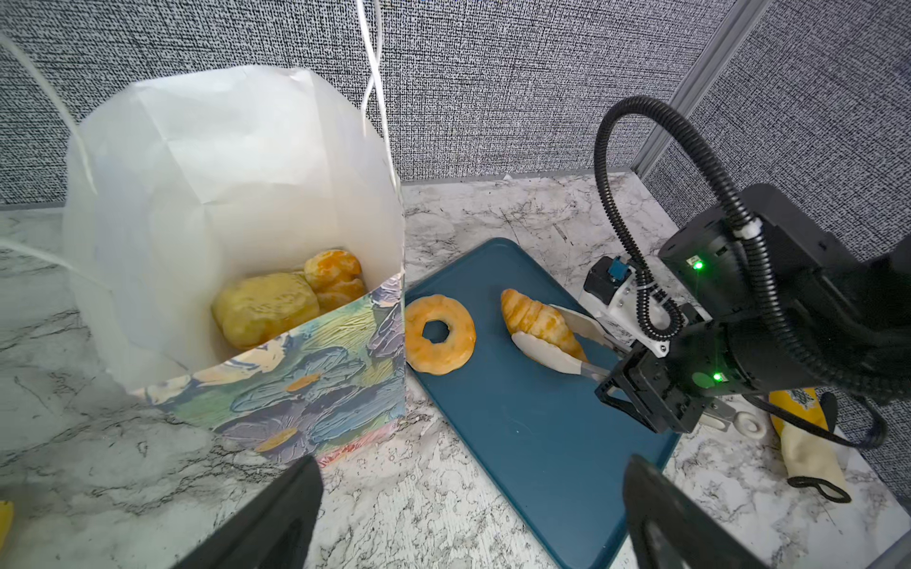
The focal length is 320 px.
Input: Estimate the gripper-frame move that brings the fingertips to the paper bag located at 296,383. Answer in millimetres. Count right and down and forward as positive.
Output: -93, 33, 74
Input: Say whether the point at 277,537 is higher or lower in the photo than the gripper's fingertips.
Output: lower
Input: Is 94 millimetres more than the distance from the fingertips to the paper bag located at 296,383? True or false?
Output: false
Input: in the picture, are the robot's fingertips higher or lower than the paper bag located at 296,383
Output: lower
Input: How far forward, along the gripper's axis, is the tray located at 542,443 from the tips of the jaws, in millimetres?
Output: 207
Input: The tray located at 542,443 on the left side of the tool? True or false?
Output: false
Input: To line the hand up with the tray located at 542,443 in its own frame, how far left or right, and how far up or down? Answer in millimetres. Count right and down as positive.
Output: 92, 242
